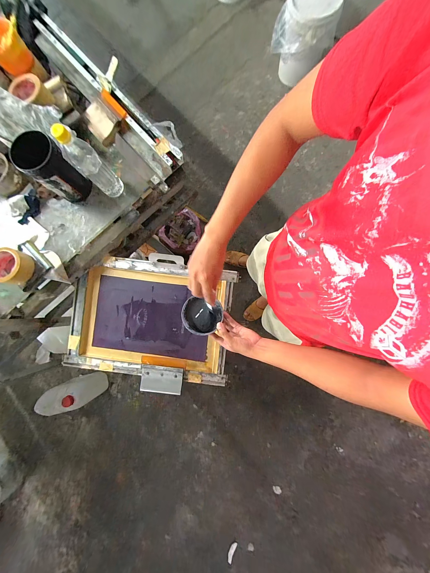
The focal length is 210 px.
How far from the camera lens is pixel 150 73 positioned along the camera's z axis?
146.3 cm

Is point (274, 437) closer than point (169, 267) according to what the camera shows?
No

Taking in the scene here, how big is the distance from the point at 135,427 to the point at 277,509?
97.6 cm

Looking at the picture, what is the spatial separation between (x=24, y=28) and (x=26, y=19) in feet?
0.12

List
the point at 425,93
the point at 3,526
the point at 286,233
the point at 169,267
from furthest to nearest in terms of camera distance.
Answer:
the point at 3,526 > the point at 169,267 > the point at 286,233 > the point at 425,93

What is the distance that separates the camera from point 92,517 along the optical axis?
1.26 metres

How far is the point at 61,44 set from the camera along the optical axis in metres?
0.64

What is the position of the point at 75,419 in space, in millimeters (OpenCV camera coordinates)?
(-890, 853, 1316)

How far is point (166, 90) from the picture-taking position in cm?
136.6

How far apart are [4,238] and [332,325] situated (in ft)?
2.87

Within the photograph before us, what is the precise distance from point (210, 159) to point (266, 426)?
5.895 ft

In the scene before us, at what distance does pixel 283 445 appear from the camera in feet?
4.04

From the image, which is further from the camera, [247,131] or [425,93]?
[247,131]

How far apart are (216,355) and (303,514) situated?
1.28 metres

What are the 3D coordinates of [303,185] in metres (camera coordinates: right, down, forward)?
(0.598, -0.683, 1.391)

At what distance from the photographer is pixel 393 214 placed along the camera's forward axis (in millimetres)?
187

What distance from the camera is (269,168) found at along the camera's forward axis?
36.9cm

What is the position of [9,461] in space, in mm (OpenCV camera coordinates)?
(-1206, 1023, 1206)

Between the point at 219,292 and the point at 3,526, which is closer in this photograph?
the point at 219,292

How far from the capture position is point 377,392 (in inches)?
13.46

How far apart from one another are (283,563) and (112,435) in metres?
1.22

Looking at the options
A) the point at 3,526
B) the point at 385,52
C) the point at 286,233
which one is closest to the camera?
the point at 385,52

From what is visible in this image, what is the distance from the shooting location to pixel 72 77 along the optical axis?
0.67 meters
